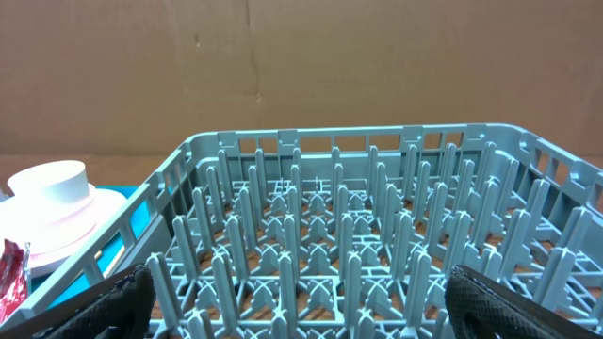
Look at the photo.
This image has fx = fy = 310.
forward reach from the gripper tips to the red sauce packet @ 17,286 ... 14.1 cm
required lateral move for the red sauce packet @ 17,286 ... left
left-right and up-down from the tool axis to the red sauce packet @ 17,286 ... left: 26.7 cm; down: 15.0 cm
